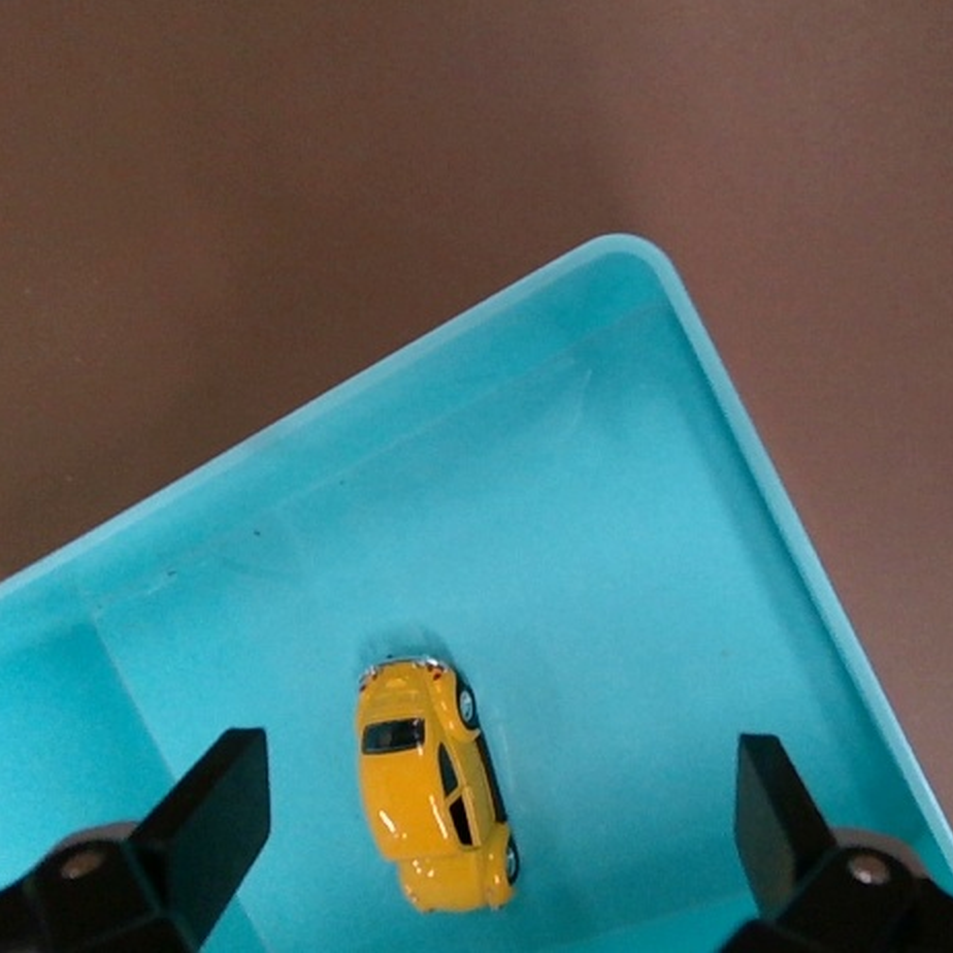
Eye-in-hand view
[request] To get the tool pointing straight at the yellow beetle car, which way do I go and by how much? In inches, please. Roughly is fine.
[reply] Left: 1 inch, down: 3 inches.
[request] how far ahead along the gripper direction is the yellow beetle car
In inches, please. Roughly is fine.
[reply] 5 inches.
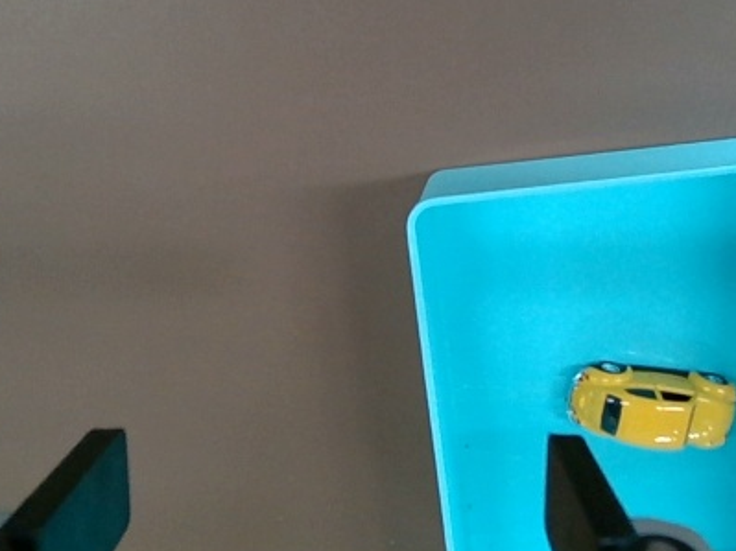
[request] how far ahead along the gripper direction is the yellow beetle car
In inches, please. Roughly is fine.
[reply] 11 inches.
